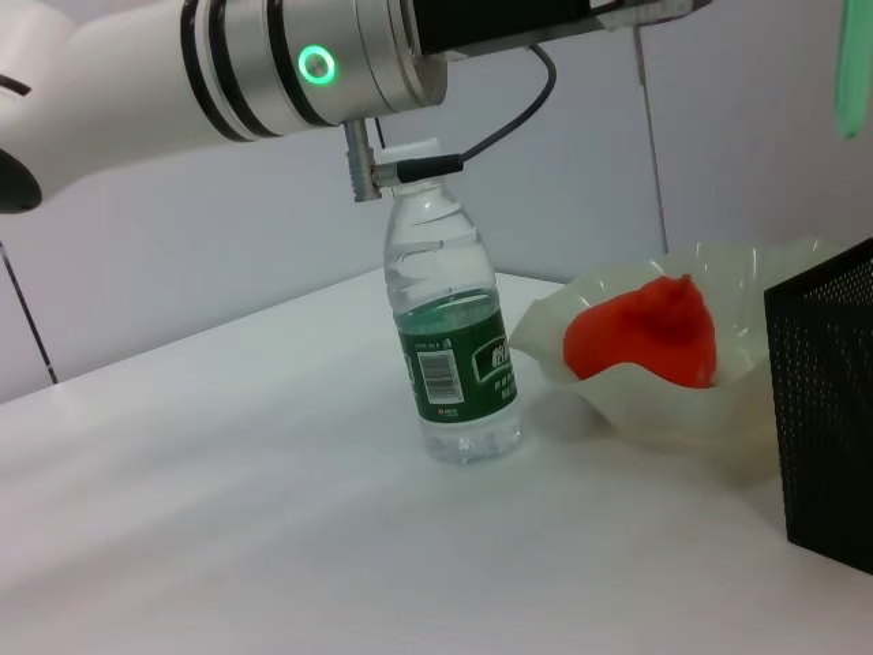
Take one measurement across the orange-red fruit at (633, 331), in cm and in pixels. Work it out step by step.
Actual size ≈ 8.2 cm
Opposite edges: (566, 331), (714, 331)
Apparent size = 714 − 566 = 148 px
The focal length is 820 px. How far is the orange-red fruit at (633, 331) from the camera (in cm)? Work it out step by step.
Depth = focal length × actual size ÷ apparent size = 820 × 8.2 ÷ 148 = 45.4 cm
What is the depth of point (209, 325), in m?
0.87
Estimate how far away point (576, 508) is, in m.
0.40
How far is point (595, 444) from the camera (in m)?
0.46
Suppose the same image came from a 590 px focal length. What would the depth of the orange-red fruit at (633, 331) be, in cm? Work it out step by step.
Depth = focal length × actual size ÷ apparent size = 590 × 8.2 ÷ 148 = 32.7 cm
